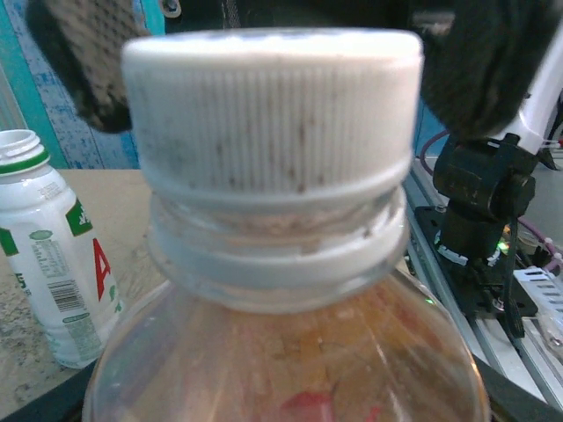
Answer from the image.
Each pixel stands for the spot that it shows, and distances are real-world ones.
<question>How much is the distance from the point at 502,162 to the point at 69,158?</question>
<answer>781mm</answer>
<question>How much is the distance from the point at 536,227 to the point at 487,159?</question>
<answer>235mm</answer>
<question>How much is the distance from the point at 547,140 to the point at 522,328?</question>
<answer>175mm</answer>
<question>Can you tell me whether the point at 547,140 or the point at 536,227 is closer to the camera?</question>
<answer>The point at 547,140</answer>
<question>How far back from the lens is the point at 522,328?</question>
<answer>316mm</answer>
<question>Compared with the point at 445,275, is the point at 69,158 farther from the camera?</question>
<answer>Yes</answer>
